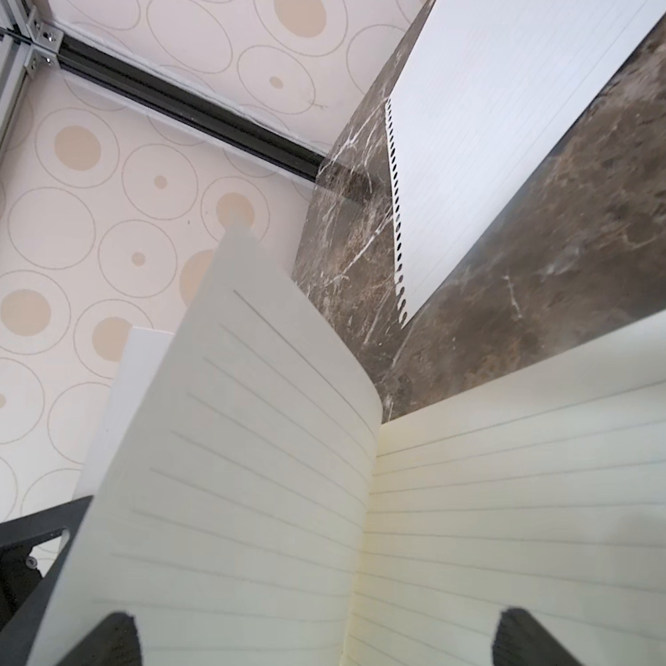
<question>If the gripper traveled in a straight line from the camera to each object, which trip would be shorter, the lined notebook at pixel (352, 636) or the lined page at pixel (565, 498)?</question>
<answer>The lined page</answer>
<question>If someone said the lined notebook at pixel (352, 636) is nearer the camera than the lined page at pixel (565, 498), would they be wrong or right?</question>
<answer>Wrong</answer>
<question>Which would be the incorrect pick if the instruction was 'take the one on the left in this view', the lined page at pixel (565, 498) or the lined notebook at pixel (352, 636)?</question>
<answer>The lined page</answer>
<question>Pushing the lined page at pixel (565, 498) over toward the lined notebook at pixel (352, 636): left or right, camera view?</question>
<answer>Left</answer>
